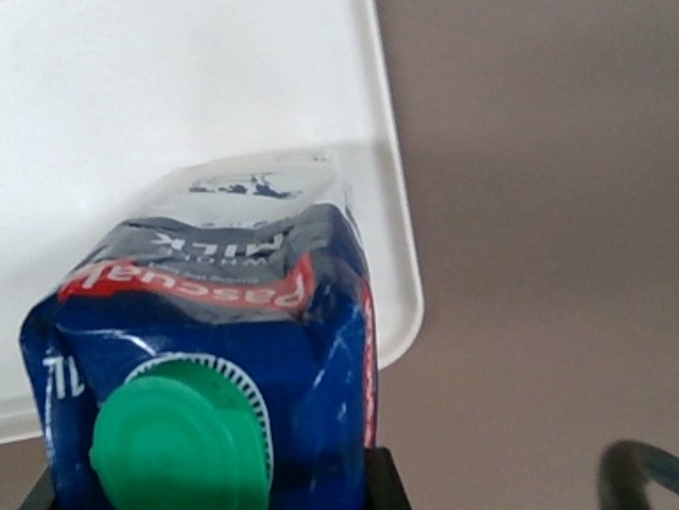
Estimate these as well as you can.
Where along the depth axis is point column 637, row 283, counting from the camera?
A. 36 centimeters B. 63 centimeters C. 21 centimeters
A. 36 centimeters
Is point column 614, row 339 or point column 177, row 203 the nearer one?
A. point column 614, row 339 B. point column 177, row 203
B. point column 177, row 203
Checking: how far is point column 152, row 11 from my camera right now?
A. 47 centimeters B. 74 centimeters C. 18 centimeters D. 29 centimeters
D. 29 centimeters
